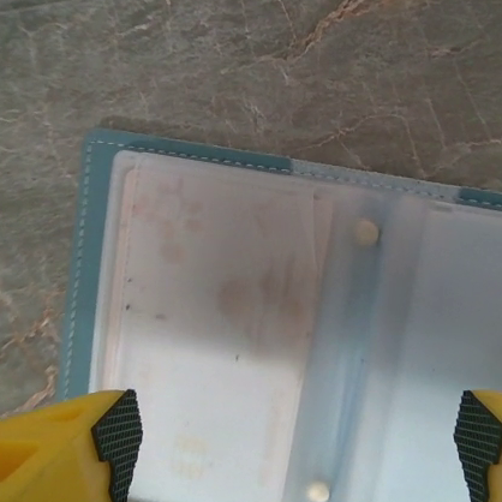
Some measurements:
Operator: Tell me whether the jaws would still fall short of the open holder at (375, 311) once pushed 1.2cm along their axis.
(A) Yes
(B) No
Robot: A
